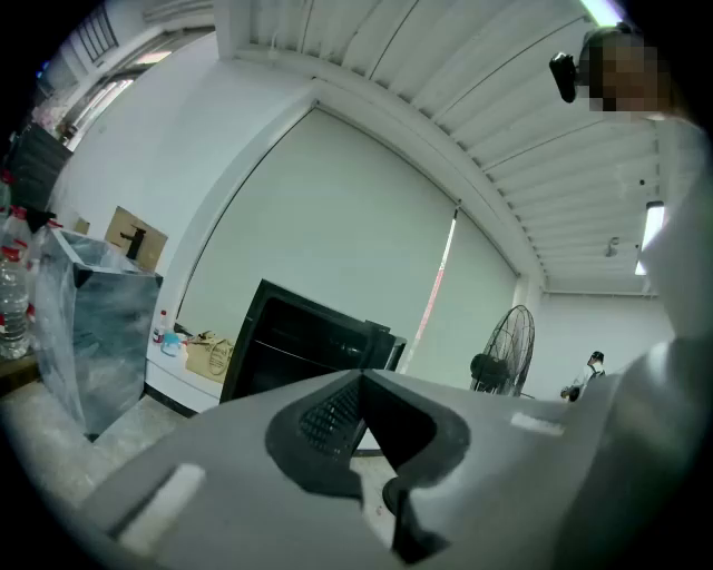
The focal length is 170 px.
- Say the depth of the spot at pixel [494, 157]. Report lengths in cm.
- 110.7 cm
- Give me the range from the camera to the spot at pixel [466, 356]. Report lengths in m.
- 1.512 m
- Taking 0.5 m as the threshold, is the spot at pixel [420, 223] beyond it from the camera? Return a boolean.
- True
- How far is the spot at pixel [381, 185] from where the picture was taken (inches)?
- 47.2 in
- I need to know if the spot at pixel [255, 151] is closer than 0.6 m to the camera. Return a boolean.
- False
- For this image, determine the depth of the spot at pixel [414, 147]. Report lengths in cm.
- 123.8 cm
